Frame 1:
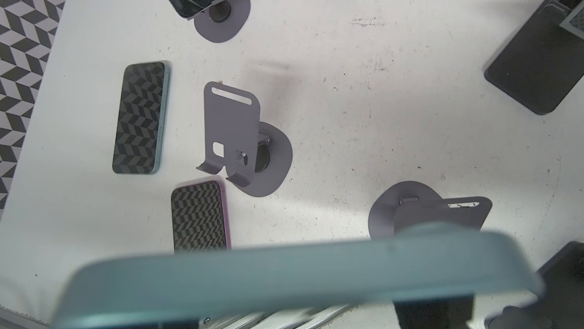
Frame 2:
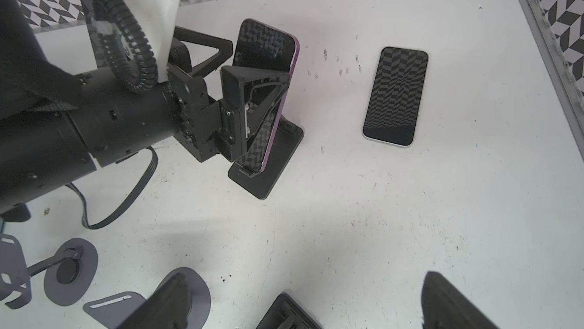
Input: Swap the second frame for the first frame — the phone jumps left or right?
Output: left
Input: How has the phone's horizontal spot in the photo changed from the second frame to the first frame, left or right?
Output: left
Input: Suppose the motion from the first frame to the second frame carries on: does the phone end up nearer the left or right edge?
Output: right
